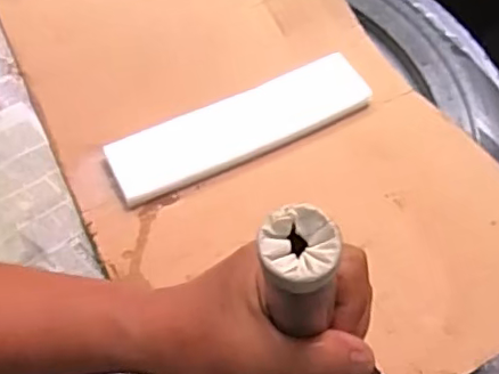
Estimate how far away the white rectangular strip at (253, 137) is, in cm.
68.3
